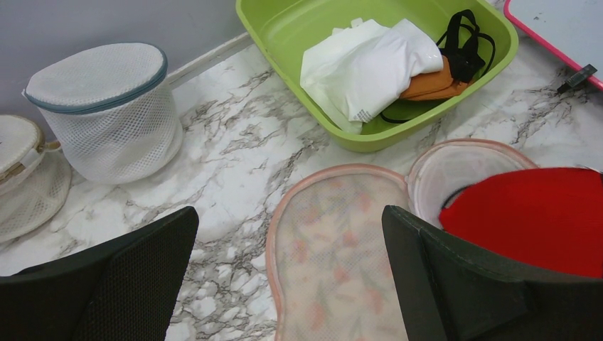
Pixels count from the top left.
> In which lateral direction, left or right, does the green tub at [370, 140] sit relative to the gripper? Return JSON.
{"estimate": "right"}
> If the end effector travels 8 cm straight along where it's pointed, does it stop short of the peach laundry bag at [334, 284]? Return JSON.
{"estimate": false}
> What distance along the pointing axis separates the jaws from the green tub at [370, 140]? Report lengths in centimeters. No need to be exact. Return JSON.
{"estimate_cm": 17}
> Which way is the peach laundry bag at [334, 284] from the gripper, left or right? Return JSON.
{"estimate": "right"}
